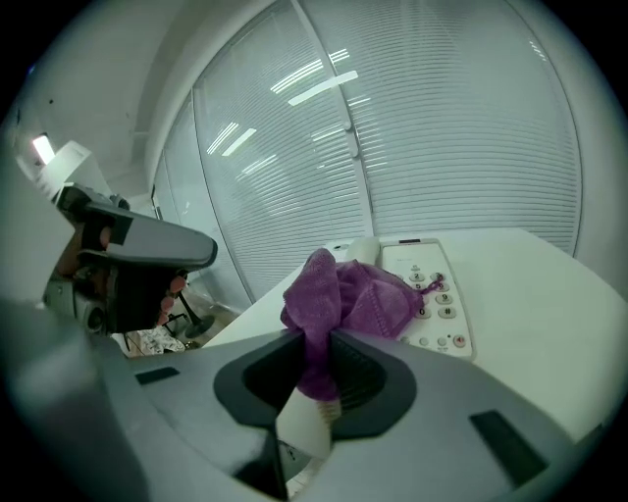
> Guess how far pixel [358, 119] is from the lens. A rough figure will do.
I'd say 432 mm.
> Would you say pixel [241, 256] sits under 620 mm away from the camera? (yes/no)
No.
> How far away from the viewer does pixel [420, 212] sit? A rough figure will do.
It's roughly 473 mm from the lens.
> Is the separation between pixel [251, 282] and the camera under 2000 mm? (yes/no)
Yes.
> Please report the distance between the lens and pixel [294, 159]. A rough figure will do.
Roughly 606 mm from the viewpoint.
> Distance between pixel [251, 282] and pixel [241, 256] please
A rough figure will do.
Roughly 244 mm in a straight line.
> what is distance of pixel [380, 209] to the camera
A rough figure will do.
I'd say 542 mm.
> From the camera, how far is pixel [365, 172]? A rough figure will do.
Depth: 510 mm.
